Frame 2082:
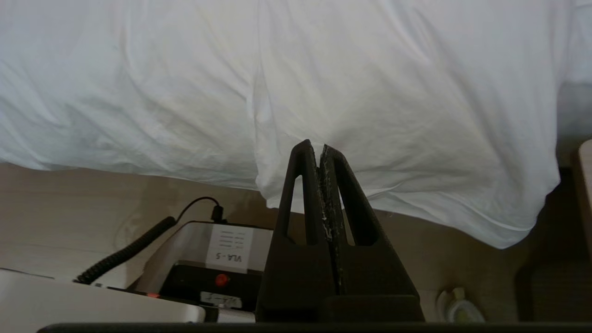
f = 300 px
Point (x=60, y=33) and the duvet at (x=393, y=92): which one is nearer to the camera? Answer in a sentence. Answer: Comparing how far point (x=60, y=33) and the duvet at (x=393, y=92) are from the camera, the nearer is the duvet at (x=393, y=92).
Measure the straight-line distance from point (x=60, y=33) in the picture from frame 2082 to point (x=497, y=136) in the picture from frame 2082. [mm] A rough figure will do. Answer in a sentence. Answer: A string stretched from point (x=60, y=33) in the picture from frame 2082 to point (x=497, y=136) in the picture from frame 2082 would measure 668 millimeters.
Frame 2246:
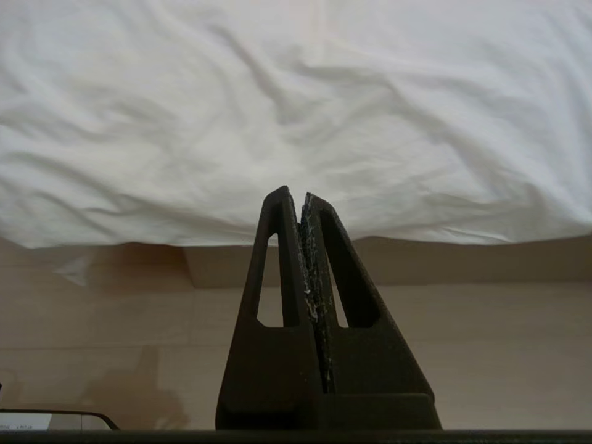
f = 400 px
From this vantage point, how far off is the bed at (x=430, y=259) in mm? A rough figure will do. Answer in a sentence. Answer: In camera coordinates, the bed at (x=430, y=259) has a depth of 832 millimeters.
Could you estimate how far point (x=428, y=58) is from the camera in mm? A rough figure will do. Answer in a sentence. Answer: The photo places point (x=428, y=58) at a depth of 419 millimeters.
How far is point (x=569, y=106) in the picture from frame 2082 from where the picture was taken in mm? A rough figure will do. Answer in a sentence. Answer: The estimated depth of point (x=569, y=106) in the picture from frame 2082 from the camera is 368 millimeters.
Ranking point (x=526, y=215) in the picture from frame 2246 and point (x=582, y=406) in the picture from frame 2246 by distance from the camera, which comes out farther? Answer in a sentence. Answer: Of the pair point (x=526, y=215) in the picture from frame 2246 and point (x=582, y=406) in the picture from frame 2246, the one farther out is point (x=582, y=406) in the picture from frame 2246.
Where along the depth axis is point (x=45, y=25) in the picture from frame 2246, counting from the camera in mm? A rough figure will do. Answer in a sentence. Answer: From where the picture was taken, point (x=45, y=25) in the picture from frame 2246 is about 401 millimeters away.
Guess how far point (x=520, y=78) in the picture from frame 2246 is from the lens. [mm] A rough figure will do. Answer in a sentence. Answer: The estimated depth of point (x=520, y=78) in the picture from frame 2246 from the camera is 426 millimeters.
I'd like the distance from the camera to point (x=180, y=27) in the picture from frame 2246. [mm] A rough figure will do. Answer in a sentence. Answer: Along the camera's viewing axis, point (x=180, y=27) in the picture from frame 2246 is 400 millimeters out.
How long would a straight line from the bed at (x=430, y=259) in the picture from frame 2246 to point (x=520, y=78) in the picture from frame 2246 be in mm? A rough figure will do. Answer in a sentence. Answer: The distance from the bed at (x=430, y=259) in the picture from frame 2246 to point (x=520, y=78) in the picture from frame 2246 is 466 millimeters.
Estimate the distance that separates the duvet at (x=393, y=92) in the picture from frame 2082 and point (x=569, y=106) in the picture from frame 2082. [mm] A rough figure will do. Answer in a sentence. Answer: The duvet at (x=393, y=92) in the picture from frame 2082 and point (x=569, y=106) in the picture from frame 2082 sit about 237 millimeters from each other.
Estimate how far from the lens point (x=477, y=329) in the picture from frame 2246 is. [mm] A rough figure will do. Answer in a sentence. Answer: The distance between the lens and point (x=477, y=329) in the picture from frame 2246 is 849 millimeters.
